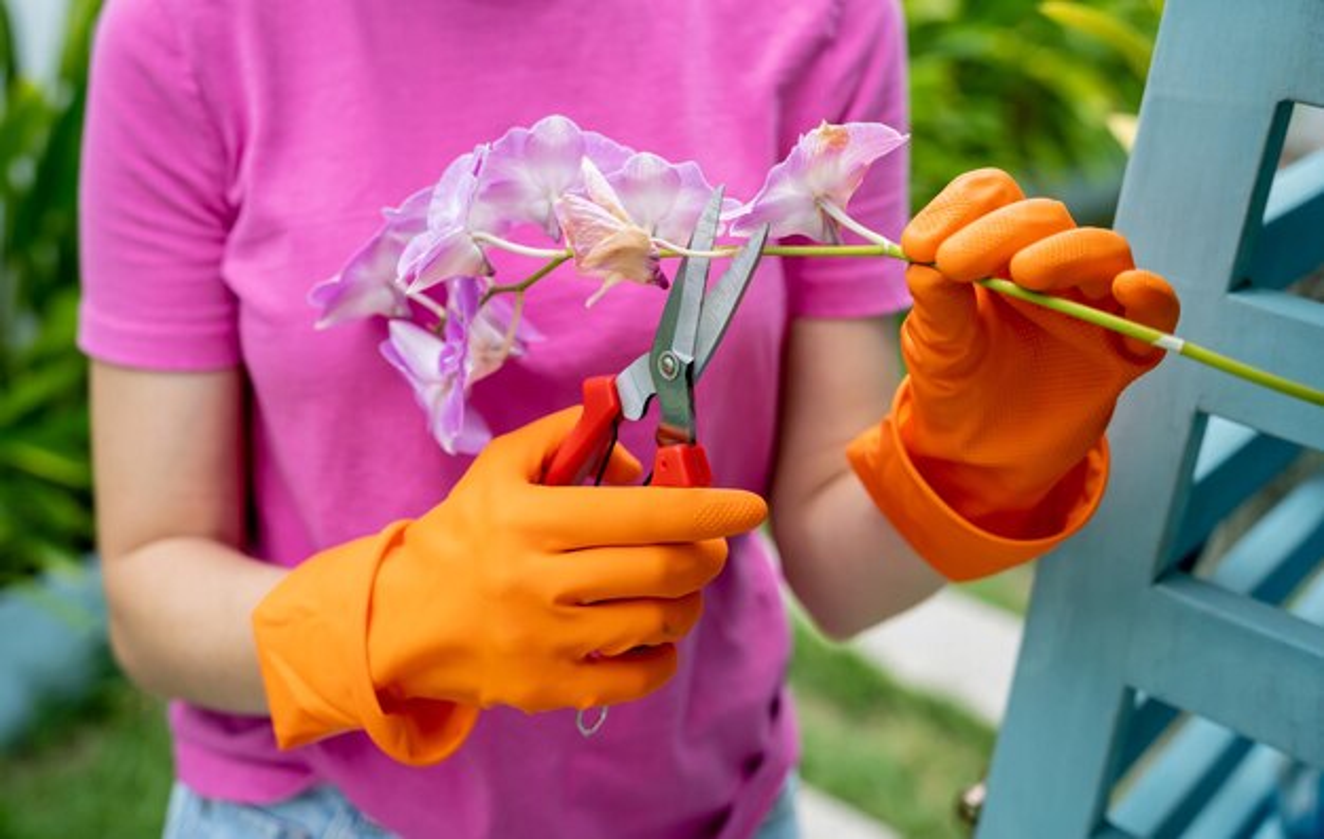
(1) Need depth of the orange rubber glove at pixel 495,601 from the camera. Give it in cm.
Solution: 86.5 cm.
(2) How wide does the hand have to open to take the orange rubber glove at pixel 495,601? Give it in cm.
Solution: 9.0 cm.
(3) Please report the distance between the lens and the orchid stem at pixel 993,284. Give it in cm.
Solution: 74.1 cm.
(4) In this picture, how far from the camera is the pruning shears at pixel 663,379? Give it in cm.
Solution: 82.7 cm.
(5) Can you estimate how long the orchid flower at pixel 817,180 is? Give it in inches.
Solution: 2.4 in.
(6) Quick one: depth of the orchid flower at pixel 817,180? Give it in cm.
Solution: 77.2 cm.
